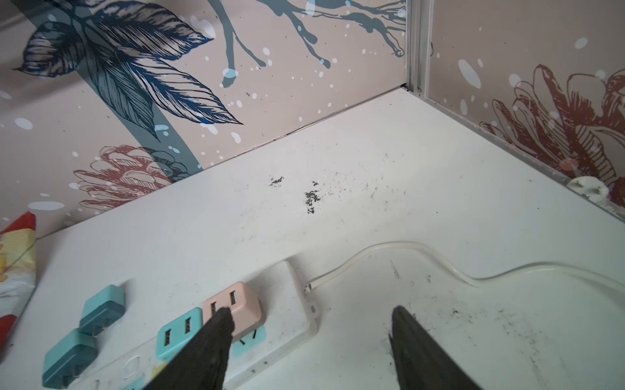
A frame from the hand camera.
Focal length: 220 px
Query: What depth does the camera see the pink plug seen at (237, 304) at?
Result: It's about 18.9 cm away.
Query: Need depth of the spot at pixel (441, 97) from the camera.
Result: Around 49.5 cm.
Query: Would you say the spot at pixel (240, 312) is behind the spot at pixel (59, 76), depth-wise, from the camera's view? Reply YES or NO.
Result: NO
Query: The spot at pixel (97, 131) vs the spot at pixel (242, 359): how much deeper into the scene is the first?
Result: It's 26.4 cm deeper.
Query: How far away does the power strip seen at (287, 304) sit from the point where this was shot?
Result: About 22.3 cm from the camera.
